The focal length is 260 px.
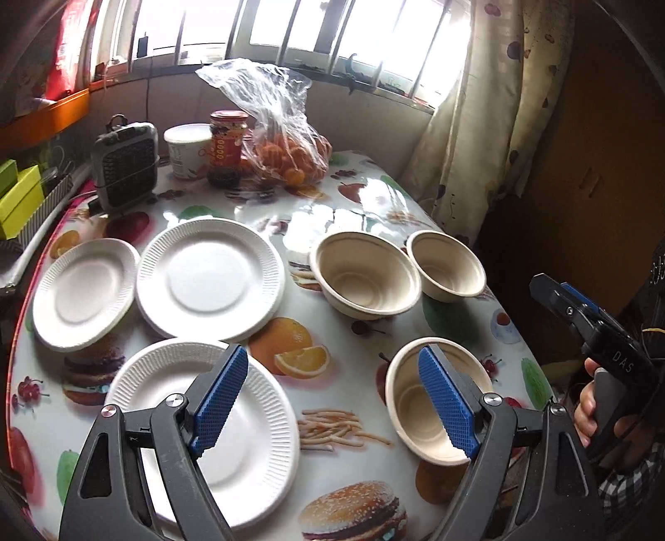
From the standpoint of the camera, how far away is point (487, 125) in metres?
0.46

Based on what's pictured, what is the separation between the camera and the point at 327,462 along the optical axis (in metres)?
0.18

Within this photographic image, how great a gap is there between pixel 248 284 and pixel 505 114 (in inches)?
27.71

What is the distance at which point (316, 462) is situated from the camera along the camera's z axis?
0.576 ft

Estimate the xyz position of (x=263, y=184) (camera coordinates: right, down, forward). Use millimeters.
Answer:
(-126, -179, 447)

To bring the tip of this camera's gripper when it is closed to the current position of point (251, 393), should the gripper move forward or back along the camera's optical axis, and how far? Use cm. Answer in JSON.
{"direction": "forward", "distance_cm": 6.6}

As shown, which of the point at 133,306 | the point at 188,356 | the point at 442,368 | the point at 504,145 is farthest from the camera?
the point at 504,145

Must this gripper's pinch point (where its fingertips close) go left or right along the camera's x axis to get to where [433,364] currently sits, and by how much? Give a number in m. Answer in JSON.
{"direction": "right", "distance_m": 0.043}

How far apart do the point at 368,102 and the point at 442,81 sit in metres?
0.36

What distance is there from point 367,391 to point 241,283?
181 millimetres

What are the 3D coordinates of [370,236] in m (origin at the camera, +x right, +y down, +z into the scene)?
(0.051, -0.055, 0.323)

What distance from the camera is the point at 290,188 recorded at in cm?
46.0

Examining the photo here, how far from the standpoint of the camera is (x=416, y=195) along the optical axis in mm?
801

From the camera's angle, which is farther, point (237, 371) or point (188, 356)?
point (188, 356)

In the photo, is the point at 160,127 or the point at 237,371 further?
the point at 160,127

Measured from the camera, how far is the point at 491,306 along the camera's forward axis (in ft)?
1.17

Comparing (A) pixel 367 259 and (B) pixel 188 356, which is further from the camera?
(A) pixel 367 259

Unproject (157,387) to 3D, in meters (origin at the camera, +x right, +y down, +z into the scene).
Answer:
(-0.155, 0.096, 0.175)

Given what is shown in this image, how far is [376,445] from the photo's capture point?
0.20m

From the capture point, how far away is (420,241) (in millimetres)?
366

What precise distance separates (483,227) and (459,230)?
0.49 m

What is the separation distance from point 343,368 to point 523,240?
97.2 cm

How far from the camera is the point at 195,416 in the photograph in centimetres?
6.4

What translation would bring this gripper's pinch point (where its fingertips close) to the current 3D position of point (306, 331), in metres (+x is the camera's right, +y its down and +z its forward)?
(-0.025, 0.020, 0.133)

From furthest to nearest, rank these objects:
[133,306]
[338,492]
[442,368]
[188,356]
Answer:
1. [133,306]
2. [188,356]
3. [338,492]
4. [442,368]

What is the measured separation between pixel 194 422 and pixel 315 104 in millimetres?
725

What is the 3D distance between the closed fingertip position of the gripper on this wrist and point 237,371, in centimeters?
5.0
